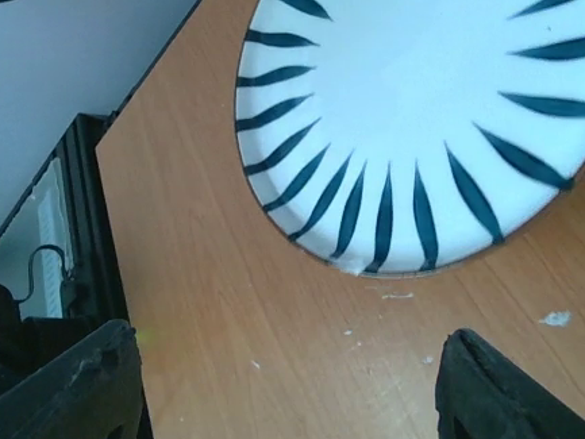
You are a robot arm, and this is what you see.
How much reach is still needed along the approach axis to get level with the striped plate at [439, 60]? No need to be exact. Don't use digits. -> One hundred seventy-eight millimetres.
Measure the sideways offset of the striped plate from the jaws. No need to be exact. Don't use digits. -> Right: seventy millimetres.
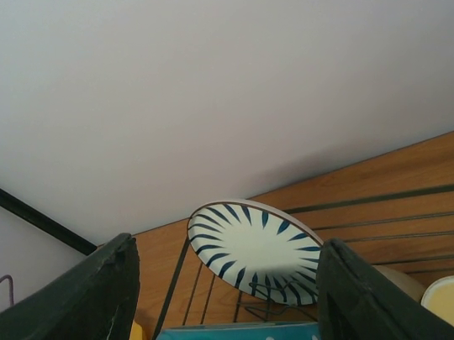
How much reach is still needed along the approach axis to get level with the striped plate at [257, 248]? No need to be exact. Don't use digits. -> Two hundred forty-one millimetres.
Measure the sideways offset of the striped plate from the jaws. No need to be exact. Don't use digits. -> Right: thirty-seven millimetres.
